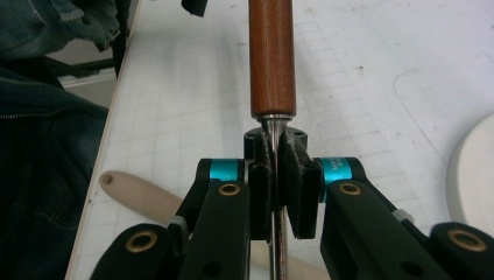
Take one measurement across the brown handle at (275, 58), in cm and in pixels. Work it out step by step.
Actual span ≈ 1.6 cm
Endpoints: (251, 58), (293, 58)
Span in pixels = 293 − 251 = 42 px
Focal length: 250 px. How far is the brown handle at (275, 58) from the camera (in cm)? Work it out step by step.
Depth = focal length × actual span ÷ span in pixels = 250 × 1.6 ÷ 42 = 9.5 cm
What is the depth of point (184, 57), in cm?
30.3
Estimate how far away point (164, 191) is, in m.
0.184
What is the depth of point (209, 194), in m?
0.068
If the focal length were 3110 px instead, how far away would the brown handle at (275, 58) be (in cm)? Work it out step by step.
Depth = focal length × actual span ÷ span in pixels = 3110 × 1.6 ÷ 42 = 118.5 cm
